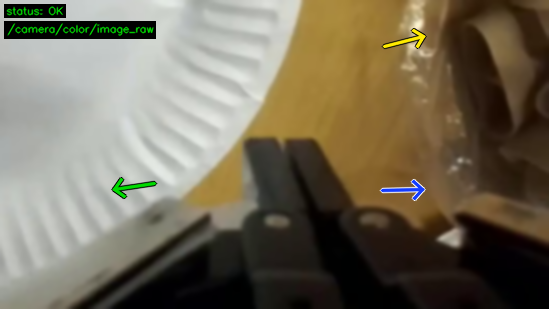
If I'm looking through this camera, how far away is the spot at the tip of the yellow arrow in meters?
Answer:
Approx. 0.288m
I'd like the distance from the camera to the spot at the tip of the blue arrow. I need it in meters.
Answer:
Approx. 0.325m
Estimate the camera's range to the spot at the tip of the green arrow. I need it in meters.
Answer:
Approx. 0.251m
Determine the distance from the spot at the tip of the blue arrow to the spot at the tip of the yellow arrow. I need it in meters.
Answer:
Approx. 0.069m
